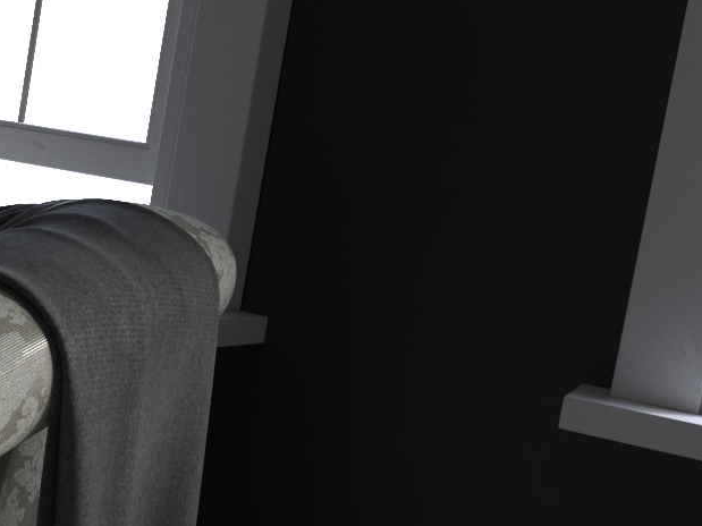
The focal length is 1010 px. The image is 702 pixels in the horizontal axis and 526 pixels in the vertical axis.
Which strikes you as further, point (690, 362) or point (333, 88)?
point (333, 88)

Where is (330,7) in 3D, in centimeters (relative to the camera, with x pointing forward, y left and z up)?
(247, 5, 62)

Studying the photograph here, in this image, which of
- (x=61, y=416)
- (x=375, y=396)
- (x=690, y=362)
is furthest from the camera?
(x=375, y=396)

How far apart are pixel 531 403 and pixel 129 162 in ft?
3.83

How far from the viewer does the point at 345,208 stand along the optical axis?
2439 millimetres

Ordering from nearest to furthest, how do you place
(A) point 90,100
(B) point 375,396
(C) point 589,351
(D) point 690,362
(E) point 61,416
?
(E) point 61,416
(D) point 690,362
(C) point 589,351
(B) point 375,396
(A) point 90,100

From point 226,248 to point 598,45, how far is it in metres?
1.08

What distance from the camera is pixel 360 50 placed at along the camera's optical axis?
8.01ft

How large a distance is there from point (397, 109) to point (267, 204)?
400 millimetres

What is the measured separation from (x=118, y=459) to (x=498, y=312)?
1250 millimetres

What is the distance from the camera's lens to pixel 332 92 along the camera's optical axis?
2461 millimetres

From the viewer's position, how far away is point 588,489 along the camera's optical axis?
87.5 inches

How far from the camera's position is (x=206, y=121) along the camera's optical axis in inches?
95.1

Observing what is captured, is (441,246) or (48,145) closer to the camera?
(441,246)

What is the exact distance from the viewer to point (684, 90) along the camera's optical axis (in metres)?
2.05

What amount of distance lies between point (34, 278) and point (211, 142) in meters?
1.28

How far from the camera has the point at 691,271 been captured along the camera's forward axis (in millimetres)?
2035

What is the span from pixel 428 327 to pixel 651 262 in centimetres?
55

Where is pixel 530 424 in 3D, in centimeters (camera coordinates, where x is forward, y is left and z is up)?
(227, -41, -37)

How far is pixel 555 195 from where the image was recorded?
2.27 meters

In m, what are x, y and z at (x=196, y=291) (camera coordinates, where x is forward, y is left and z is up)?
(1.41, 0.22, -0.04)

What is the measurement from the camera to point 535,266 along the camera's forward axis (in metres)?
2.28

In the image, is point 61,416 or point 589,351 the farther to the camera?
point 589,351
